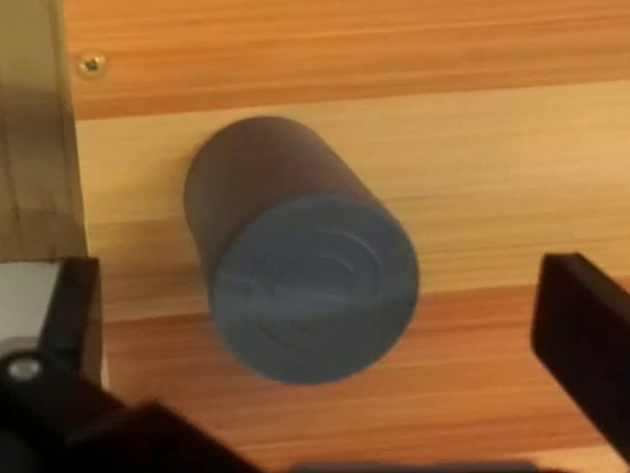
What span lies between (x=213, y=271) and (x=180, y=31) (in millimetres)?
74

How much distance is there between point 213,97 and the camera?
0.210m

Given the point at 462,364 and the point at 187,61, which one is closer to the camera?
the point at 187,61

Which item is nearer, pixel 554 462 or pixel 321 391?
pixel 321 391

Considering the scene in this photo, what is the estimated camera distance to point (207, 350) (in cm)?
23.9

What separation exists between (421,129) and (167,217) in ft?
0.241

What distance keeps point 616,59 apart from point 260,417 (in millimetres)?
144

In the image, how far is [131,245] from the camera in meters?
0.221

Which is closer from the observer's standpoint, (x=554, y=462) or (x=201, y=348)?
(x=201, y=348)

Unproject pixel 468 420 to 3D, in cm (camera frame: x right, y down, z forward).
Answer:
(4.7, 5.8, 27.0)

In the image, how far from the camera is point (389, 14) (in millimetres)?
212

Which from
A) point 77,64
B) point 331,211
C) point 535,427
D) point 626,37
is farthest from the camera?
point 535,427

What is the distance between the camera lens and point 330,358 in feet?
0.543

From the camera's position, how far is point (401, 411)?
263mm

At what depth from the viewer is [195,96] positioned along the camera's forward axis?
209mm

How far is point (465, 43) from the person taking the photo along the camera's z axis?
0.721ft

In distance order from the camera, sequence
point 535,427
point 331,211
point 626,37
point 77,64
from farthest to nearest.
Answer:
point 535,427 → point 626,37 → point 77,64 → point 331,211

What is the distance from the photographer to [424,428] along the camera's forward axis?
267 millimetres

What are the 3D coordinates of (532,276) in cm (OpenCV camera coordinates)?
(6.3, 1.2, 25.3)

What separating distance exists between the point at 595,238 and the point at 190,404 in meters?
0.129

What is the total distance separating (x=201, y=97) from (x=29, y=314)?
0.400ft

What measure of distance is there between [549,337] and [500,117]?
8.2 cm

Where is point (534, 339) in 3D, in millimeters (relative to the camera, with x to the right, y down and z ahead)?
(43, 20, 172)
